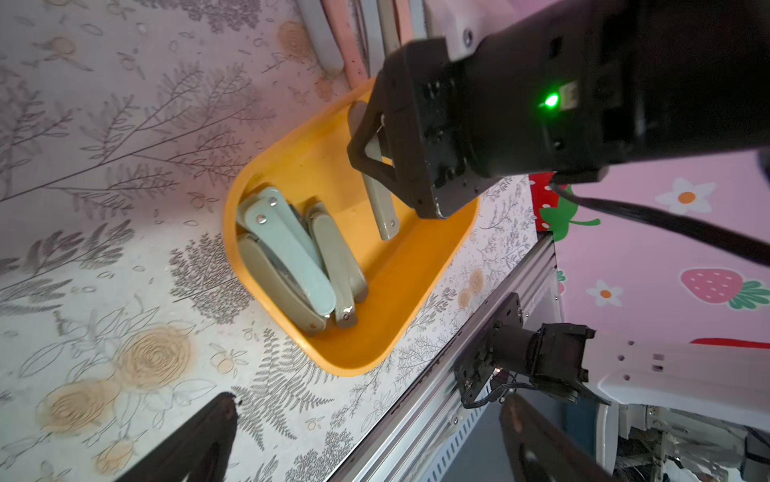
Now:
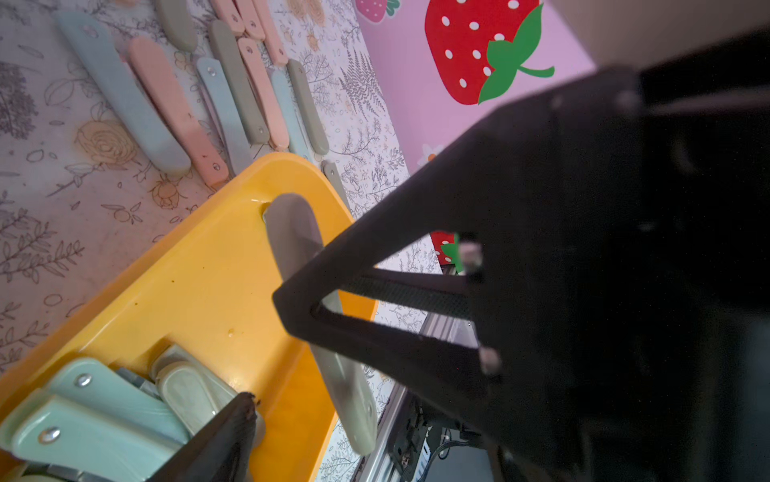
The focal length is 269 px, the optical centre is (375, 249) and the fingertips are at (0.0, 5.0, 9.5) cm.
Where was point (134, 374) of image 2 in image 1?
[297, 213]
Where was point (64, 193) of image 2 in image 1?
[270, 72]
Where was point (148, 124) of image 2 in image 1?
[320, 29]
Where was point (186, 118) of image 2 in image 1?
[345, 26]
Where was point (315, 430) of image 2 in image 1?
[403, 308]
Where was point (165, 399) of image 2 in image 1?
[314, 236]
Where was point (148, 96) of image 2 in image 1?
[322, 5]
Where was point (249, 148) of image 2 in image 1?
[383, 60]
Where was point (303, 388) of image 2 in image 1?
[398, 274]
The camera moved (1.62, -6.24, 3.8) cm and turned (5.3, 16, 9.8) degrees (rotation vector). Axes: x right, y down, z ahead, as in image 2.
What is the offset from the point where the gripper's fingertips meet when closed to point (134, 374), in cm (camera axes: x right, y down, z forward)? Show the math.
In image 1: (297, 213)
Lens distortion: small, but non-square pixels can throw off triangulation
Estimated depth ≈ 15.9 cm
Right of the camera ≈ -14.3 cm
Down from the camera ≈ 6.9 cm
From the fingertips = (right, down, depth) - fingertips = (-14.3, 6.9, 15.9) - (0.0, 5.0, 9.5) = (-14.3, 1.9, 6.4) cm
Between the fingers? no
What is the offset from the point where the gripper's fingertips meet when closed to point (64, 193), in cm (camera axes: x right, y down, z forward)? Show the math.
In image 1: (270, 72)
Lens distortion: small, but non-square pixels can throw off triangulation
Estimated depth ≈ 15.4 cm
Right of the camera = (x - centre x) * depth / focal length = (64 - 375) * 15.4 / 269 = -17.8 cm
Down from the camera = (y - centre y) * depth / focal length = (193 - 249) * 15.4 / 269 = -3.2 cm
From the fingertips = (right, down, depth) - fingertips = (-17.8, -3.2, 15.4) - (0.0, 5.0, 9.5) = (-17.8, -8.2, 5.9) cm
Between the fingers? no
